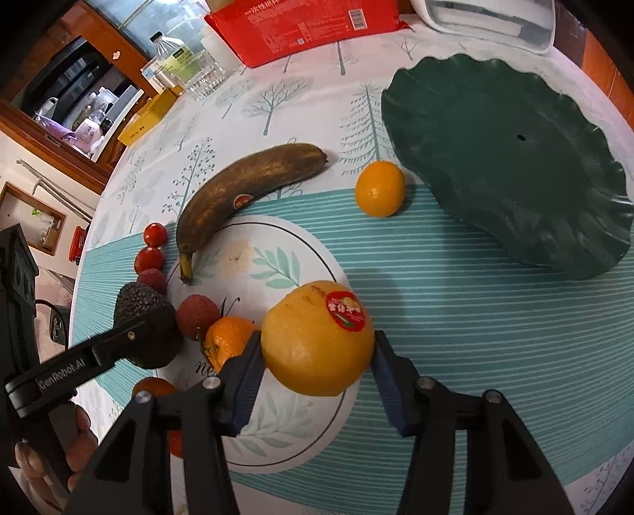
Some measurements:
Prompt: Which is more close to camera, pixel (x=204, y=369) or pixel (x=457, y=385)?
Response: pixel (x=457, y=385)

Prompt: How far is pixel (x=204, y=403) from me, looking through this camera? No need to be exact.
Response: 63 millimetres

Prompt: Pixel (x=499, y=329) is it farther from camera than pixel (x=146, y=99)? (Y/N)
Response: N

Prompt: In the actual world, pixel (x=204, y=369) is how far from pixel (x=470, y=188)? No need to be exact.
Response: 228 millimetres

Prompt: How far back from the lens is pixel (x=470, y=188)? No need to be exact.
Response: 124 millimetres

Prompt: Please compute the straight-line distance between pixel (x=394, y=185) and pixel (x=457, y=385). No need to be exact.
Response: 118 millimetres

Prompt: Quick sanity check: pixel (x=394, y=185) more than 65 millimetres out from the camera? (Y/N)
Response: Y

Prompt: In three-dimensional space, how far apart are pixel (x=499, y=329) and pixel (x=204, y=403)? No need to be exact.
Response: 146 millimetres

